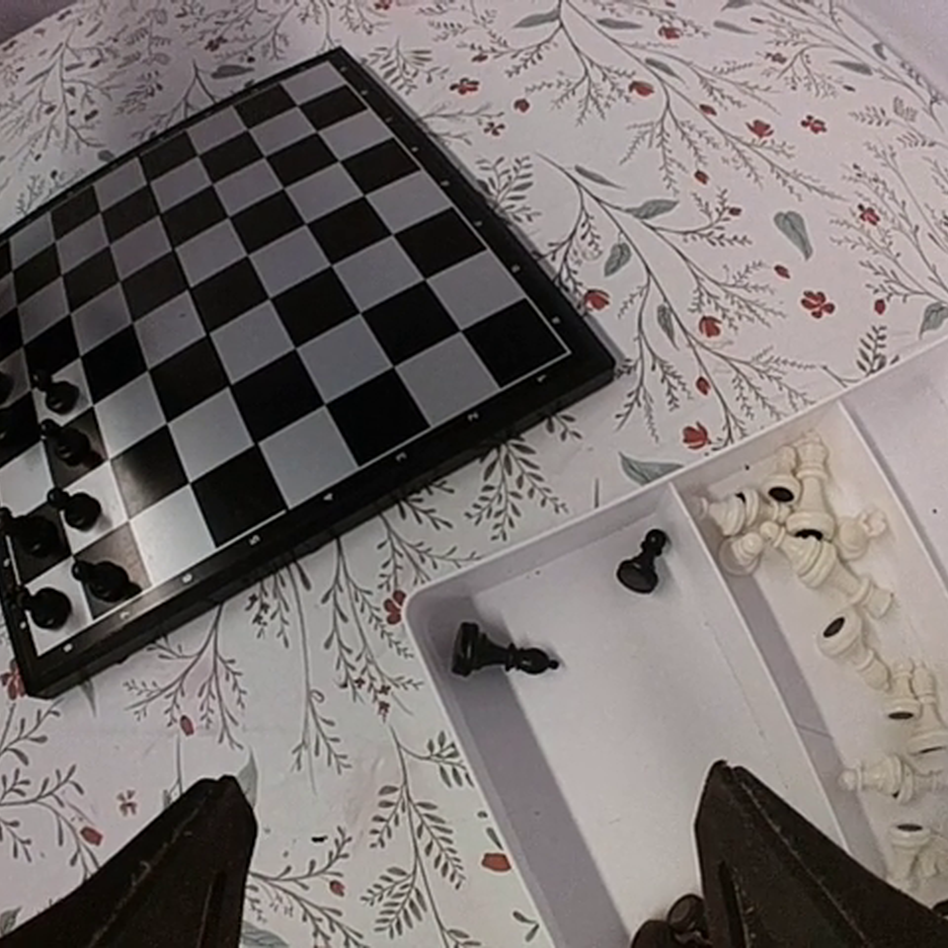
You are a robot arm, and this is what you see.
According to the wrist camera, the black-and-grey checked chessboard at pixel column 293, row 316 sits relative to the claw's center line at 2.7 cm up.
Looking down the gripper's axis, the fingertips are behind the small black plastic pawn at pixel column 636, row 571 by 13.4 cm.
The white tray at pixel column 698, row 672 lies roughly 16.3 cm from the fingertips.
For the fingers to line up with the small black plastic pawn at pixel column 636, row 571, the hand should shift 6.2 cm to the right.
From where the picture was taken, the black-and-grey checked chessboard is about 28.3 cm away.
